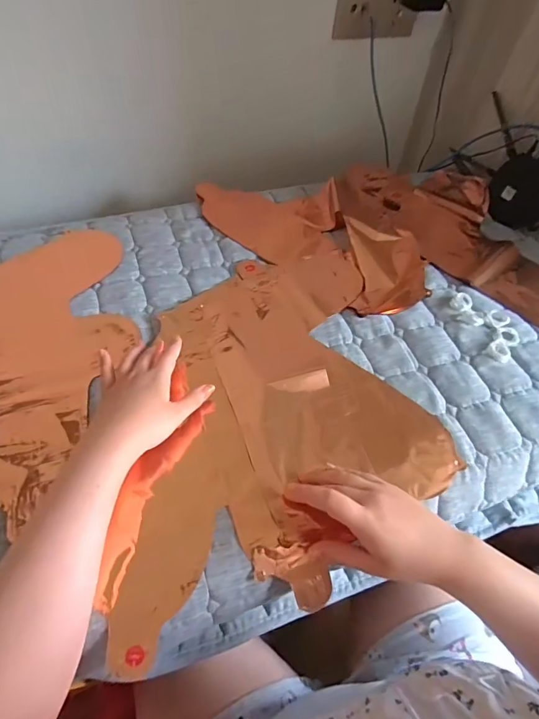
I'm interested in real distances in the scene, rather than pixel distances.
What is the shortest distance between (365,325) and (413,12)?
61.7 centimetres

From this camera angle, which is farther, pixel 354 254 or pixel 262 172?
pixel 262 172

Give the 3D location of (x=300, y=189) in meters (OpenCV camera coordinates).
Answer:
(0.057, -0.314, 0.731)

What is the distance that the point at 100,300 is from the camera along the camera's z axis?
0.566 metres

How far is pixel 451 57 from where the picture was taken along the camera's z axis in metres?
0.762

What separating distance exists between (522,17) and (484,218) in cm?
30.9

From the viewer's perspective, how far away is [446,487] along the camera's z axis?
0.436 m

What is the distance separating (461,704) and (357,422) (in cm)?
25.9

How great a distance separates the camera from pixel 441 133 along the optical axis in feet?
2.720

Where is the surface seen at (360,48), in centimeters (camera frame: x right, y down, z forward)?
(16.7, -57.3, 73.1)

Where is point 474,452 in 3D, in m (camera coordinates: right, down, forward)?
(0.237, 0.108, 0.458)

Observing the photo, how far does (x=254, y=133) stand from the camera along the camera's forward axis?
85.3 cm

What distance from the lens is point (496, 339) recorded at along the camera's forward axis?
0.544 m

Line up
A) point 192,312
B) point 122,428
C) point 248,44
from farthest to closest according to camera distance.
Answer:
point 248,44 → point 192,312 → point 122,428

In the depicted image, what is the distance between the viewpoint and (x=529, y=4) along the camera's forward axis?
62.1cm

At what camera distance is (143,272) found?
0.595m

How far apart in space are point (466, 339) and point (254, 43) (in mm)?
668

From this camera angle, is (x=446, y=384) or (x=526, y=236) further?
(x=526, y=236)

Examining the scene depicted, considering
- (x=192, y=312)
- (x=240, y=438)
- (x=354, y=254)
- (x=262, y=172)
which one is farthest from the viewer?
(x=262, y=172)

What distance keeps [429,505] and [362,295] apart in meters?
0.291

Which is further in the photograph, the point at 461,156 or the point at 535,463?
the point at 461,156

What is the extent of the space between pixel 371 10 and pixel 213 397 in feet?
2.442

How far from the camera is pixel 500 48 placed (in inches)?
26.83
